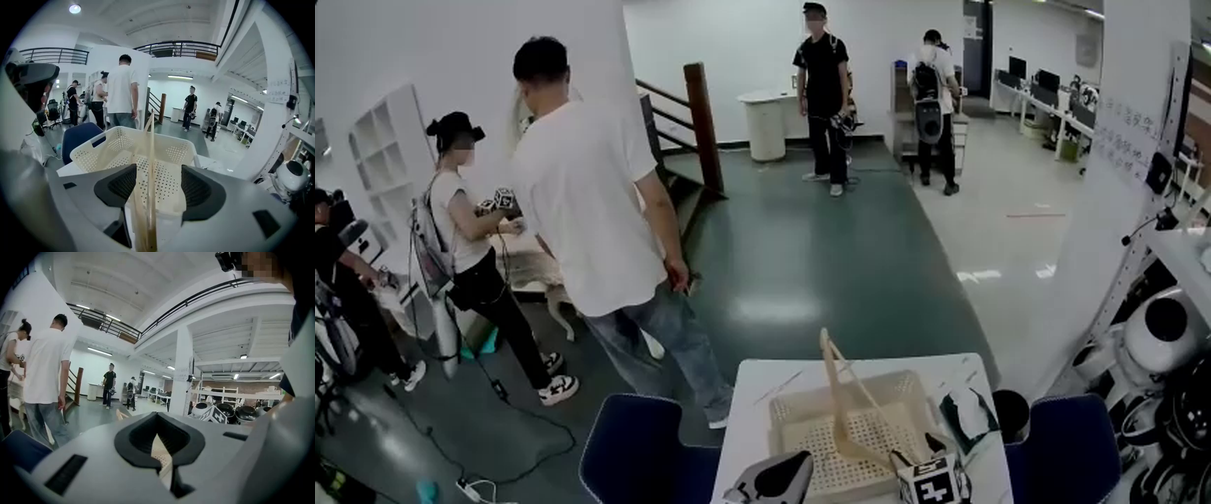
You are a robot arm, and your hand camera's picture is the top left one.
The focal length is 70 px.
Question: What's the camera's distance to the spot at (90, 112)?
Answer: 189.9cm.

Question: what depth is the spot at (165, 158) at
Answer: 33.8cm.

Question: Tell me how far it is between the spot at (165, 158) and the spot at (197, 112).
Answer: 416.3cm.

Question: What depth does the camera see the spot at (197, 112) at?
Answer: 372.7cm.

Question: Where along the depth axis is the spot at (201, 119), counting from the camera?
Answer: 376.9cm.

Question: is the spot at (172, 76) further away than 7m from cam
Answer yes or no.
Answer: No.

